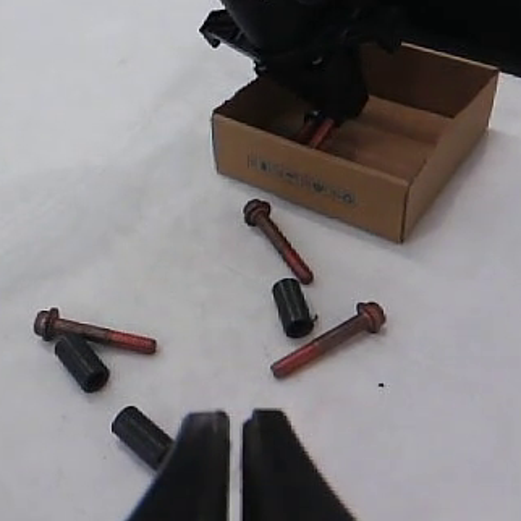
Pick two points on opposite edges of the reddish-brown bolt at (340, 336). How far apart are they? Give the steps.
True size ≈ 6.9 cm
Edge pixels: (282, 377), (380, 309)
Size in the image = √((380 - 282)² + (377 - 309)²) = 119 px
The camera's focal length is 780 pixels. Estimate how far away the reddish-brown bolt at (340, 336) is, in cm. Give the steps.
Depth = focal length × true size / size in the image = 780 × 6.9 / 119 = 45.2 cm
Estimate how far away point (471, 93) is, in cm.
56.9
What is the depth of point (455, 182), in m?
0.543
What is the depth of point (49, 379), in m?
0.454
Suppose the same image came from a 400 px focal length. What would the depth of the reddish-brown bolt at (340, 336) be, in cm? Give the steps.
Depth = focal length × true size / size in the image = 400 × 6.9 / 119 = 23.2 cm
